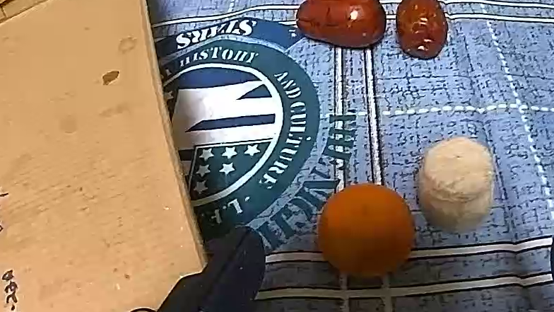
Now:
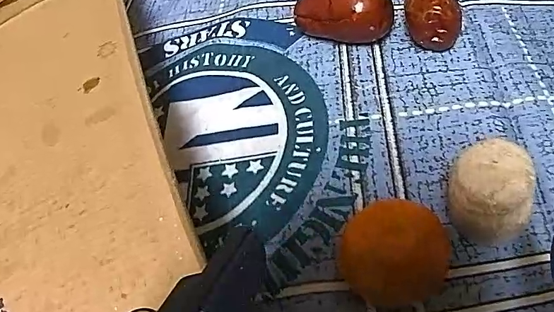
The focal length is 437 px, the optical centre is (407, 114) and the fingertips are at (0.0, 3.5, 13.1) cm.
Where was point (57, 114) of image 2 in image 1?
[75, 105]
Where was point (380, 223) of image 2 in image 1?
[356, 205]
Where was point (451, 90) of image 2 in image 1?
[431, 94]
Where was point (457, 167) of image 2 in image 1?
[425, 160]
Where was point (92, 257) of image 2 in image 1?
[101, 240]
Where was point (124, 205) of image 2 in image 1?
[133, 194]
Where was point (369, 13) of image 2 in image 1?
[363, 21]
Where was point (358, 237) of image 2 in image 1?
[336, 216]
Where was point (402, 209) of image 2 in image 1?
[376, 194]
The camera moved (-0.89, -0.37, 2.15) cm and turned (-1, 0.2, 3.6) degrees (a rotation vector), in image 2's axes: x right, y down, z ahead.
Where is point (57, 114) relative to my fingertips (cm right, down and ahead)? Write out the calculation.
In image 1: (75, 105)
Lens distortion: too large to triangulate
Depth by eye: about 16.7 cm
Right of the camera: about -17.5 cm
Down from the camera: about 0.0 cm
From the fingertips = (right, down, depth) - fingertips = (-17.5, 0.0, 16.7) - (0.0, 3.5, 13.1) = (-17.5, -3.5, 3.6) cm
Between the fingers? no
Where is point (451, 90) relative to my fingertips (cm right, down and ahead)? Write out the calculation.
In image 1: (431, 94)
Lens distortion: small
With the camera's turn undone = (431, 94) rotated by (1, -0.2, -3.6) degrees = (428, 85)
Parallax in x = 428 - 451 = -23 px
Pixels from centre = 428 - 407 = 21 px
Depth = (focal length * move right - pixels from centre * move ahead) / parallax = (437 * (-0.89) - 21 * 2.15) / (-23) = (-388.93 - 45.15) / (-23) = -434.08 / (-23) = 18.9 cm
Right of the camera = (x - centre x) * depth / focal length = (451 - 407) * 18.9 / 437 = 1.9 cm
Down from the camera = (y - centre y) * depth / focal length = (90 - 114) * 18.9 / 437 = -1.0 cm
From the fingertips = (right, down, depth) - fingertips = (1.9, -1.0, 18.9) - (0.0, 3.5, 13.1) = (1.9, -4.5, 5.8) cm
Between the fingers? no
